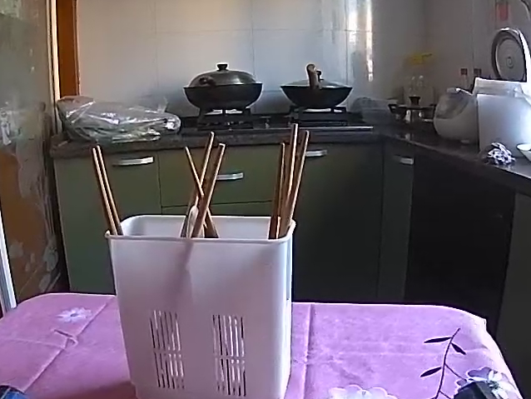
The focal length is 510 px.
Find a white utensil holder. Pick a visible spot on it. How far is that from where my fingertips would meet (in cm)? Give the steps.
Where the fingertips would meet: pixel (239, 393), depth ≈ 12.9 cm
White utensil holder: pixel (205, 308), depth ≈ 40.0 cm
Ahead = object depth − fingertip depth = 40.0 − 12.9 = 27.1 cm
Right of the fingertips ≈ -2.5 cm
Down from the fingertips ≈ 0.8 cm
Total distance = √(ahead² + right² + down²) = √(27.1² + (-2.5)² + 0.8²) = 27.2 cm
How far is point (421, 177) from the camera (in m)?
1.622
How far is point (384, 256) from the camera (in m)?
2.044
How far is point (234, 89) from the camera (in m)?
2.005
